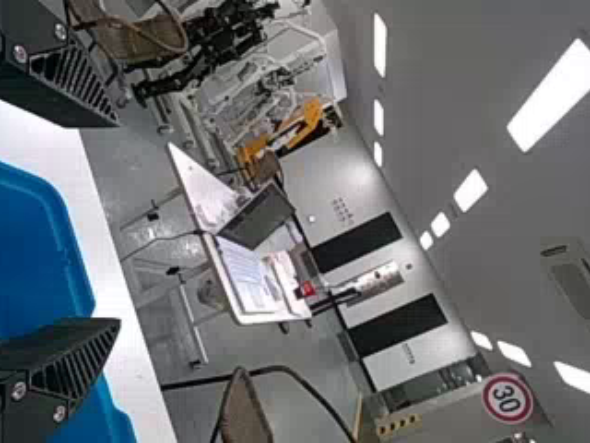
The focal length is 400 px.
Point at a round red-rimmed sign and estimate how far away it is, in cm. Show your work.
Location: (509, 401)
Edge pixels: (483, 398), (531, 398)
Size in the image = 531 − 483 = 48 px
Physical size ≈ 44.8 cm
Distance = focal length × physical size / size in the image = 400 × 44.8 / 48 = 373.3 cm
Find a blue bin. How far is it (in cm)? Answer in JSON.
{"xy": [0, 248], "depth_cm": 33.6}
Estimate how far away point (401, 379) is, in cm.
855.9
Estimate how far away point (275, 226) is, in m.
1.450
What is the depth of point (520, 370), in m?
6.371
